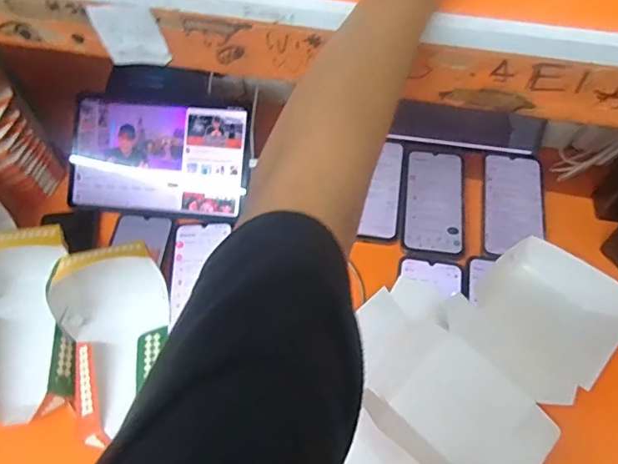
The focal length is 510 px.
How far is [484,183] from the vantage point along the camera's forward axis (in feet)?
2.298

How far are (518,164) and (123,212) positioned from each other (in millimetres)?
545

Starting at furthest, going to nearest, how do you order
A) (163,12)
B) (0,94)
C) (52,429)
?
(0,94)
(52,429)
(163,12)

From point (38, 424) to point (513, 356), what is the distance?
1.674 feet

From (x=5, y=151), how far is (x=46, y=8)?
0.287 m

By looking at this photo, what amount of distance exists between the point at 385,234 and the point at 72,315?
39.3 centimetres

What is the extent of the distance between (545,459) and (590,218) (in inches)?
12.49

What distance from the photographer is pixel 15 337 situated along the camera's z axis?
604 mm

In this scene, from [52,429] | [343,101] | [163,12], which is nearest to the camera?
[343,101]

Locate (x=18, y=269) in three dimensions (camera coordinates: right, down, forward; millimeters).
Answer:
(-355, 45, 606)

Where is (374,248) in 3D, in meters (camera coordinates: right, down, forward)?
(0.083, 0.021, 0.655)

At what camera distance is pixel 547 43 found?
342 mm

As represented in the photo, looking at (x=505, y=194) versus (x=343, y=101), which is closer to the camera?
(x=343, y=101)

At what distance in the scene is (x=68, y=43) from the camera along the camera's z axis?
1.413 feet

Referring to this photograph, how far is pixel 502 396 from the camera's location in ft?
1.771

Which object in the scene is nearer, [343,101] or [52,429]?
[343,101]

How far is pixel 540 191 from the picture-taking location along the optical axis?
2.254 feet

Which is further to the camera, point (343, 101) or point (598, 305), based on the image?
point (598, 305)

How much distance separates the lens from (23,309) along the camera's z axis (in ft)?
2.031

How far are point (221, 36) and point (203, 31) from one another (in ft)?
0.049

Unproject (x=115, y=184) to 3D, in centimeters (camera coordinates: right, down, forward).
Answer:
(-26.3, -6.4, 67.9)

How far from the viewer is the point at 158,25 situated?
0.396 metres

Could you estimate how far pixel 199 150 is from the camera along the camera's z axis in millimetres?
672
